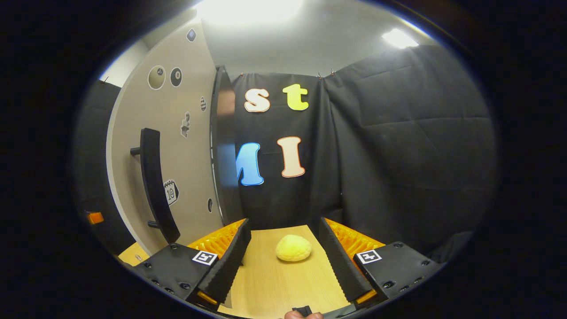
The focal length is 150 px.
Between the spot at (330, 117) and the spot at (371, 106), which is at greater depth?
The spot at (330, 117) is the more distant one.

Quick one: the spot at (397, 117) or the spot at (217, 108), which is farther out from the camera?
It's the spot at (397, 117).

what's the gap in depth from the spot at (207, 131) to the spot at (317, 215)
I'd say 23.9 in.

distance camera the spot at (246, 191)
Close to 34.3 in.

